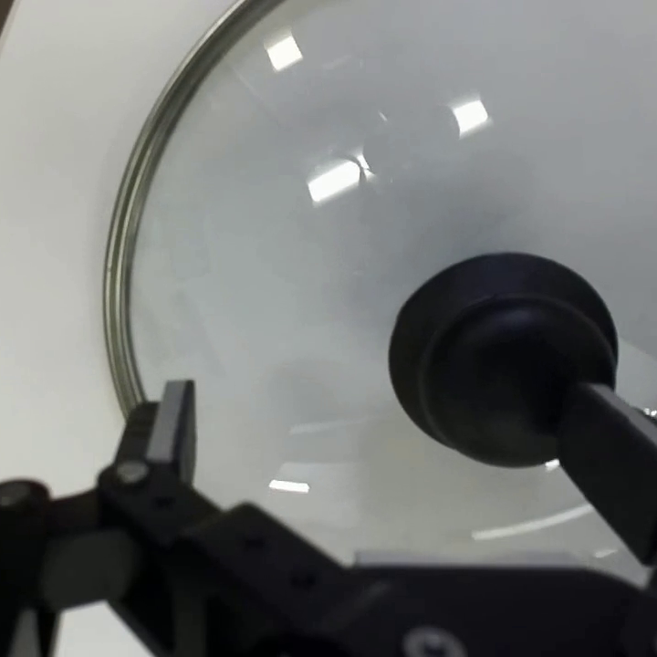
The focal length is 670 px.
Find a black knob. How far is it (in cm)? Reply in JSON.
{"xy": [500, 365], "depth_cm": 16.8}
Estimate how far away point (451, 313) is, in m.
0.172
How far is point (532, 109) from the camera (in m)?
0.203
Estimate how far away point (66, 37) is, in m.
0.222
